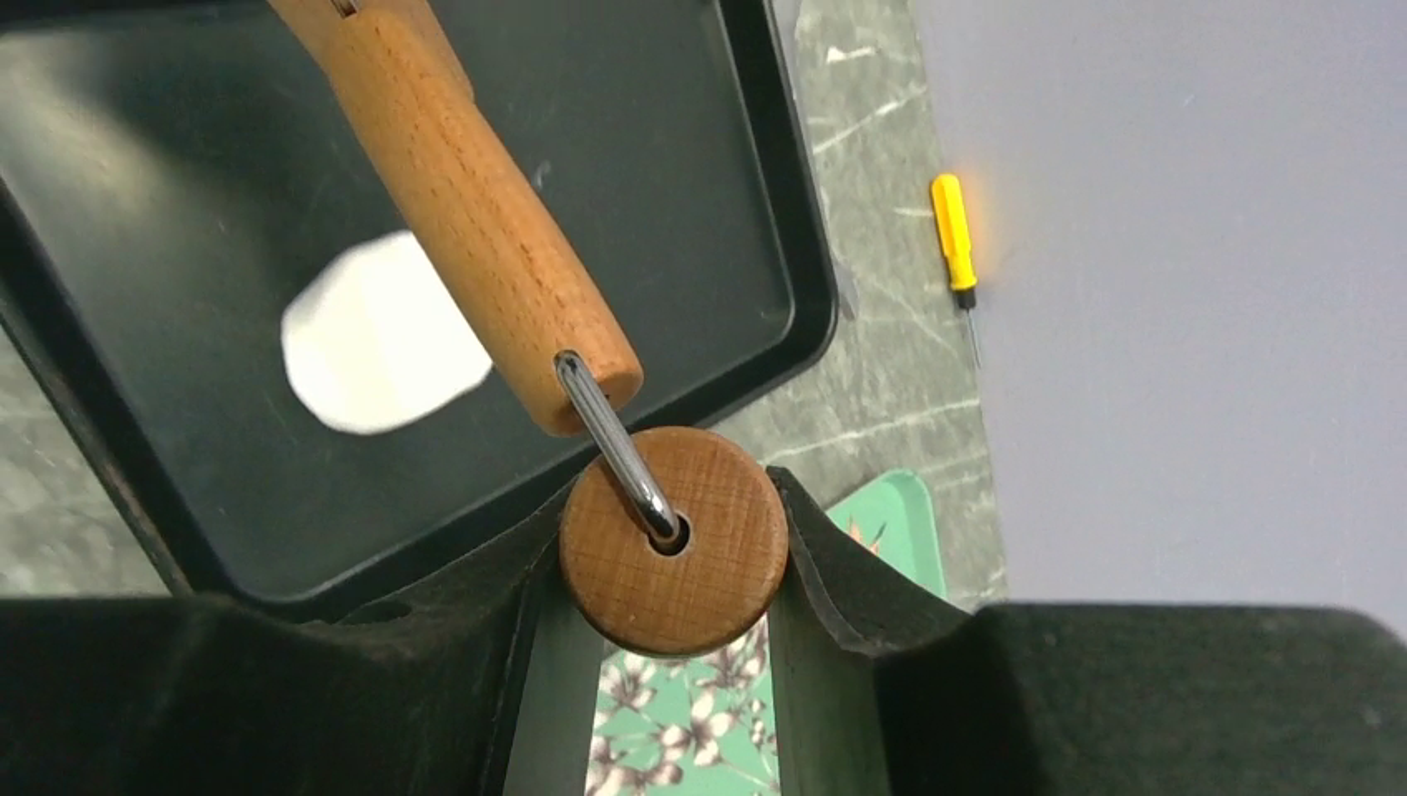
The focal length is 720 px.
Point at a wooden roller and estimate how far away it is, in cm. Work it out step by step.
Pixel: (485, 231)
Edges: (408, 226), (513, 162)
Apparent span = √((513 − 408)² + (226 − 162)²) = 123 px
Actual span ≈ 2.2 cm
Depth = focal length × actual span / apparent span = 720 × 2.2 / 123 = 12.9 cm
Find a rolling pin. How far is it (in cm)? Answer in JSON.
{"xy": [671, 584], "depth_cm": 10.4}
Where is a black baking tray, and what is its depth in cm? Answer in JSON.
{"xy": [193, 189], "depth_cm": 25.1}
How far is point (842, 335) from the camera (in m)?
0.470
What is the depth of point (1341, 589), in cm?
43.2
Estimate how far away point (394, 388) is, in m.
0.291
